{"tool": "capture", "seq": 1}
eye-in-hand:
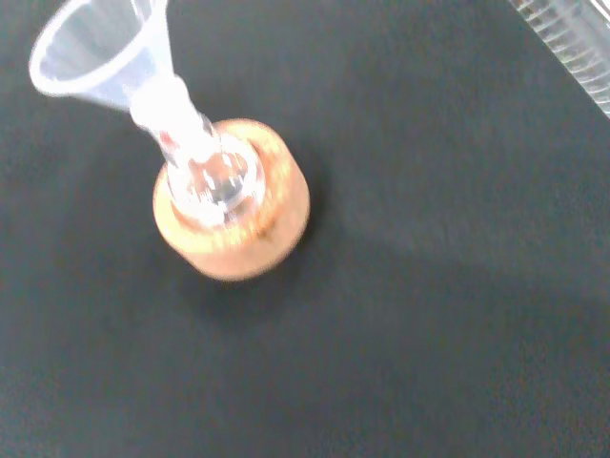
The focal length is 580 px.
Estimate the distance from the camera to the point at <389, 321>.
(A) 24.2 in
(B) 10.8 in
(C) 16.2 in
B
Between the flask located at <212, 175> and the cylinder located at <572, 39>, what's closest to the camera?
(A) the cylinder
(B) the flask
B
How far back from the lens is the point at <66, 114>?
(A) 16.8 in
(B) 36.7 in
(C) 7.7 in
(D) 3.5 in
A
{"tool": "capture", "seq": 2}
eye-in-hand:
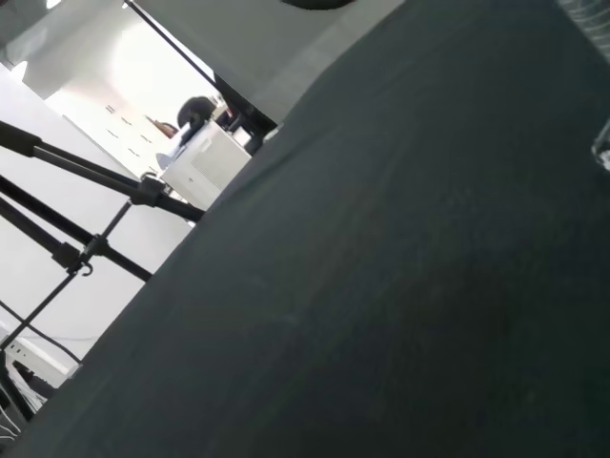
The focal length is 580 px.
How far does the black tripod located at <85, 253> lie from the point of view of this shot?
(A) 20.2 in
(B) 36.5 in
B
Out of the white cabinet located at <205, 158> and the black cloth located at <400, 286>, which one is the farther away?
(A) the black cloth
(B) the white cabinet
B
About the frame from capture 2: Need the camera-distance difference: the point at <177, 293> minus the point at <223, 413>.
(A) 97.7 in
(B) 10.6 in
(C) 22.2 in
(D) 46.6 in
B
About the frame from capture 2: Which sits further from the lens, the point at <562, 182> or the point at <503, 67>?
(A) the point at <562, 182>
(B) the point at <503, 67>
B
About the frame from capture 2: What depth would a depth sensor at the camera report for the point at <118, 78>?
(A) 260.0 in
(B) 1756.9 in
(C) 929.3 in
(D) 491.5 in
A
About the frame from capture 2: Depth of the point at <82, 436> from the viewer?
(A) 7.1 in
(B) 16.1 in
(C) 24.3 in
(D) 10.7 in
B
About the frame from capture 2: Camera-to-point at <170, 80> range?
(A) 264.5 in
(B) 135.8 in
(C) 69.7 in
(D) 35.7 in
A
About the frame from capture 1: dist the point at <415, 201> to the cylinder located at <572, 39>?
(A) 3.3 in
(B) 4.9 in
B
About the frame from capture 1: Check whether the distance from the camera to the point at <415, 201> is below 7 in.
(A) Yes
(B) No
B
